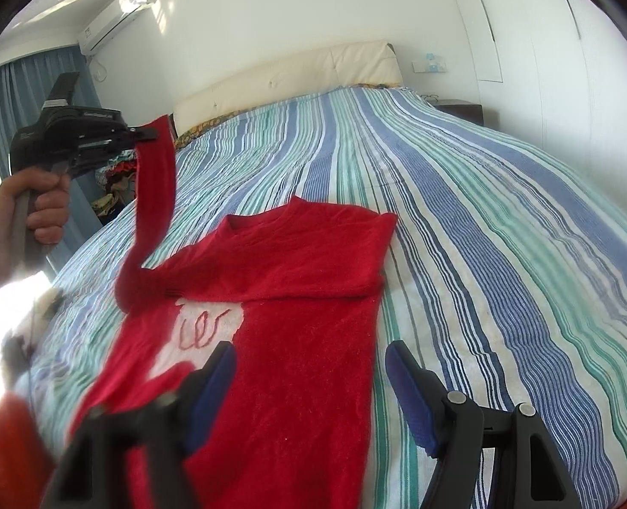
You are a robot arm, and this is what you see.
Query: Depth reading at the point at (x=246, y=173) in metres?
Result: 0.887
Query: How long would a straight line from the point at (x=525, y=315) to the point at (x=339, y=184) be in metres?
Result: 0.386
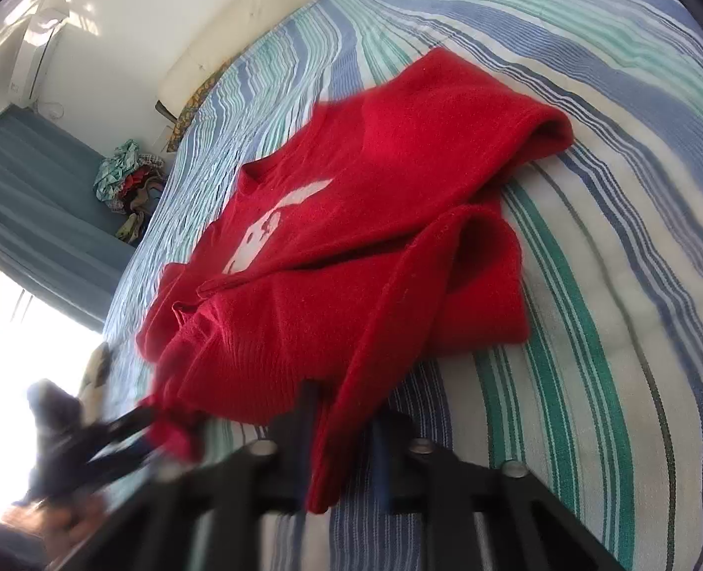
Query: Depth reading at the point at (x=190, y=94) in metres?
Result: 1.404
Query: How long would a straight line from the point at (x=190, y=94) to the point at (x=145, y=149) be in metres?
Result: 0.798
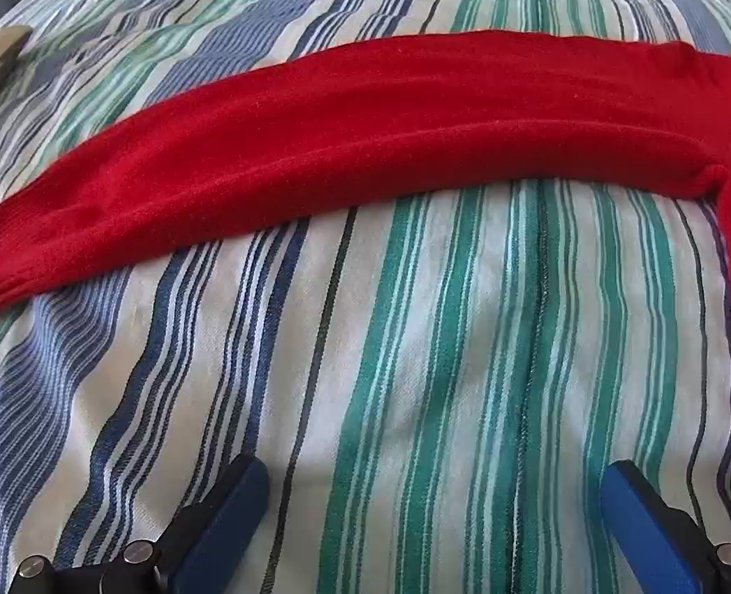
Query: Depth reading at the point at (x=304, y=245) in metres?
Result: 0.123
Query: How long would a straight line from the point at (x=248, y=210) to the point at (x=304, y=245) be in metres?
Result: 0.022
